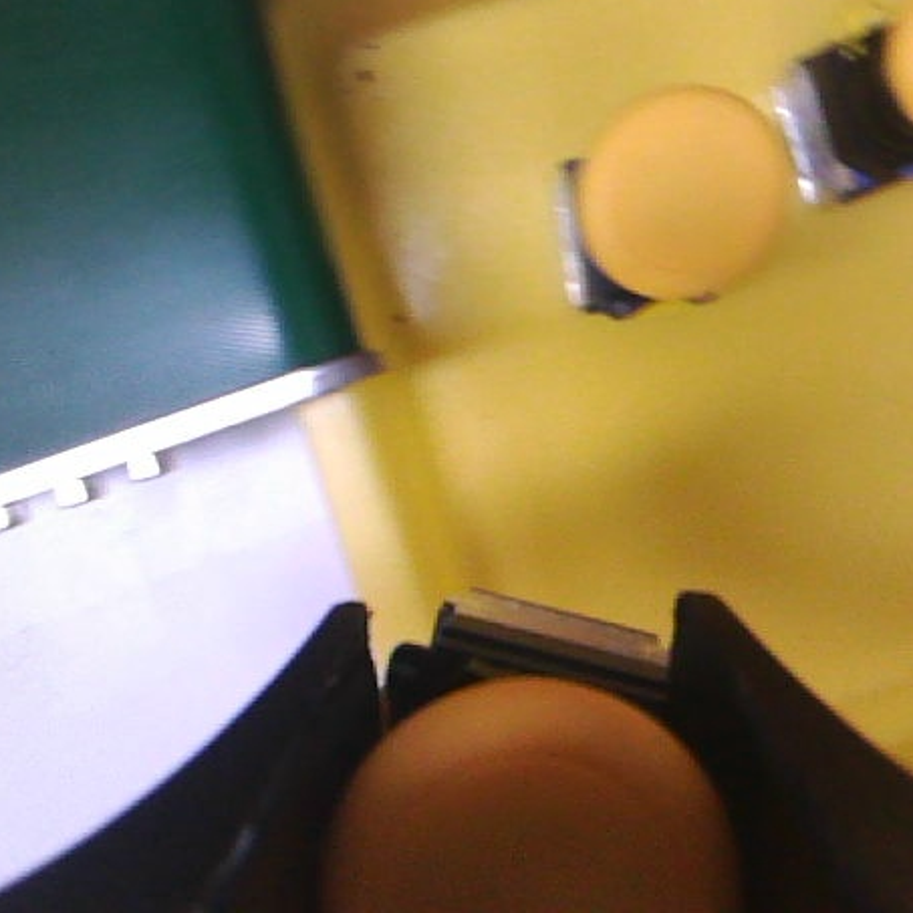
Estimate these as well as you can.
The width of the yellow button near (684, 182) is 3.9 centimetres.
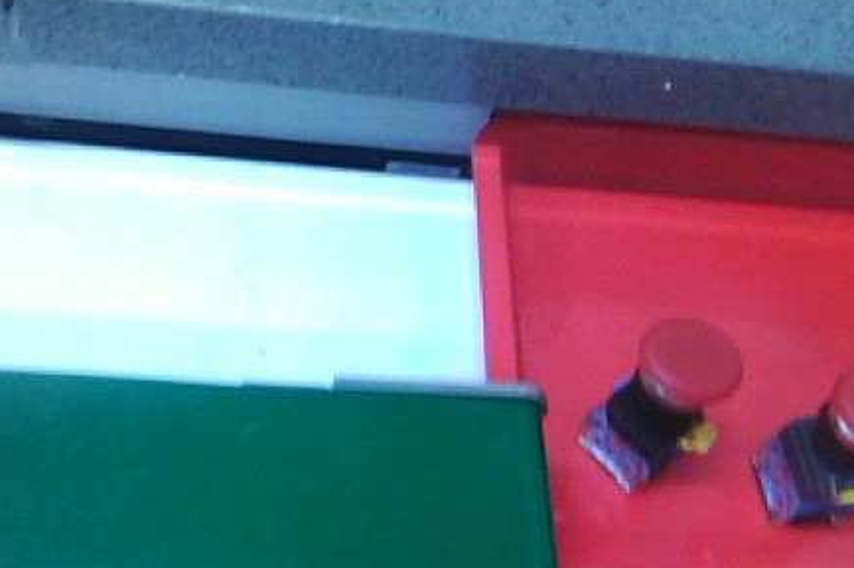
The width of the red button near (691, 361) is 3.6 centimetres.
